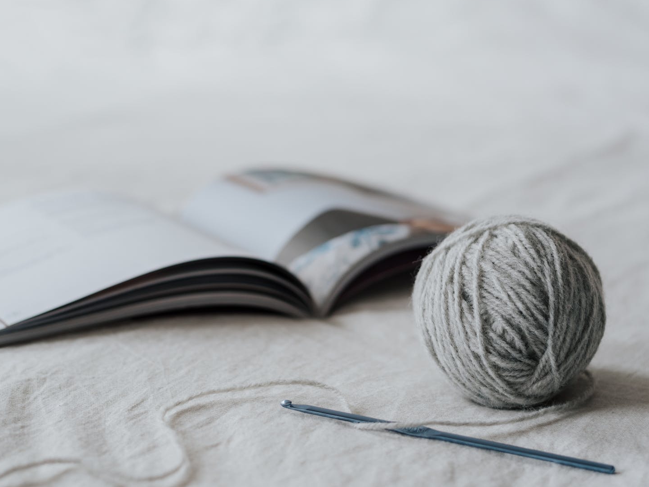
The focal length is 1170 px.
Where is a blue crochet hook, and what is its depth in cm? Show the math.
Position in the image: (454, 437)
Opposite edges: (282, 404), (614, 470)
Span in pixels = √((614 − 282)² + (470 − 404)²) = 338 px
Real span ≈ 14.2 cm
Distance from the camera = focal length × real span ÷ span in pixels = 1170 × 14.2 ÷ 338 = 49.2 cm
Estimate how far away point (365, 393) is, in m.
0.54
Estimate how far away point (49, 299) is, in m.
0.60
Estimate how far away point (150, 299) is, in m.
0.62
